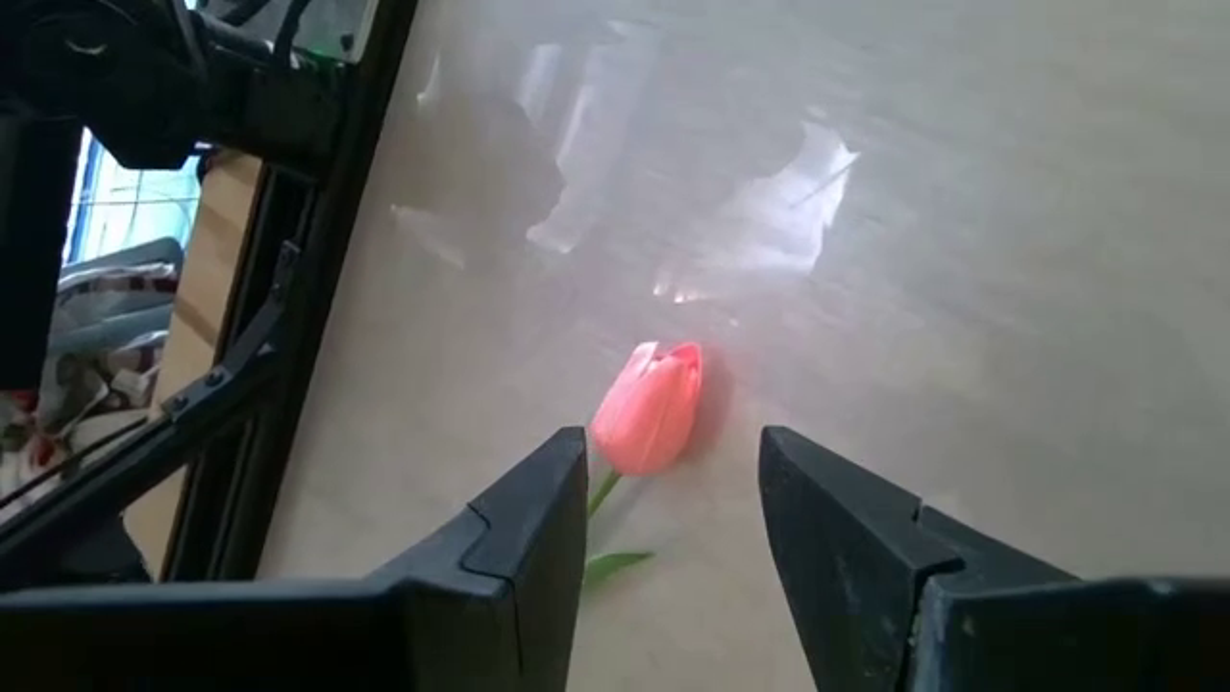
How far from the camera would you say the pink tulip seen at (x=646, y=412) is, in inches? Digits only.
8.1
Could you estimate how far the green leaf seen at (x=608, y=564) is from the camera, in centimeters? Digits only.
23.8
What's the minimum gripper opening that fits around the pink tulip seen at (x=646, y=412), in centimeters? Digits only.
3.0
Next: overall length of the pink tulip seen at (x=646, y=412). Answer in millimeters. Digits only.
49
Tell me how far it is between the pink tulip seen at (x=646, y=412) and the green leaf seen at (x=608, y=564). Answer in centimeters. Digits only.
7.1
